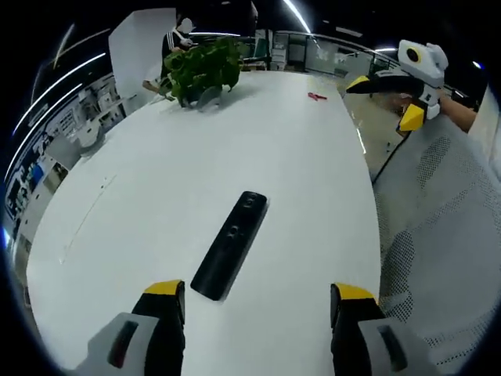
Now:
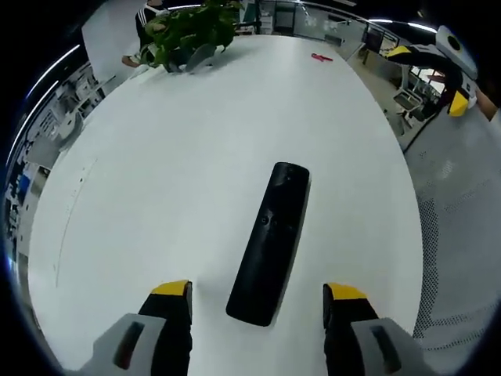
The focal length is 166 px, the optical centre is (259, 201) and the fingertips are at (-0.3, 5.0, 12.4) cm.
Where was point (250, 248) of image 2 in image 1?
[215, 249]
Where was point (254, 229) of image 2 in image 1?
[217, 237]
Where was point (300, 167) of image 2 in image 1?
[260, 194]
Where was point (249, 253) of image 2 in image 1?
[214, 251]
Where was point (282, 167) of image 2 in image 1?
[247, 195]
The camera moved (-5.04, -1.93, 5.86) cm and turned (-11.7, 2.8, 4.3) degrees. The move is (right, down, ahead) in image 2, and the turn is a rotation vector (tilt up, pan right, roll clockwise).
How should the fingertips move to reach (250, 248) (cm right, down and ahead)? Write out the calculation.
In image 1: (215, 249)
Lens distortion: too large to triangulate
Estimated depth ≈ 13.2 cm
Right of the camera = (x − centre x) × depth ÷ focal length = (250 − 259) × 13.2 ÷ 166 = -0.7 cm
Down from the camera = (y − centre y) × depth ÷ focal length = (248 − 201) × 13.2 ÷ 166 = 3.7 cm
Offset = (right, down, depth) − fingertips = (-0.7, 3.7, 13.2) − (-0.3, 5.0, 12.4) = (-0.4, -1.3, 0.8) cm
Would closing now pinch that exact spot? maybe
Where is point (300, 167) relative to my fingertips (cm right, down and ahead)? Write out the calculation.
In image 1: (260, 194)
Lens distortion: small
Corrected for the turn = (260, 194) rotated by (11.7, -2.8, -4.3) degrees = (250, 160)
Parallax in x = 250 − 300 = -50 px
Pixels from centre = 250 − 259 = -9 px
Depth = (focal length × move right − pixels from centre × move ahead) ÷ parallax = (166 × (-5.04) − (-9) × 5.86) ÷ (-50) = (-836.64 − (-52.74)) ÷ (-50) = -783.9 ÷ (-50) = 15.7 cm
Right of the camera ≈ 4.1 cm
Down from the camera ≈ -3.4 cm
Offset = (right, down, depth) − fingertips = (4.1, -3.4, 15.7) − (-0.3, 5.0, 12.4) = (4.4, -8.4, 3.3) cm
Would closing now pinch that exact spot? no
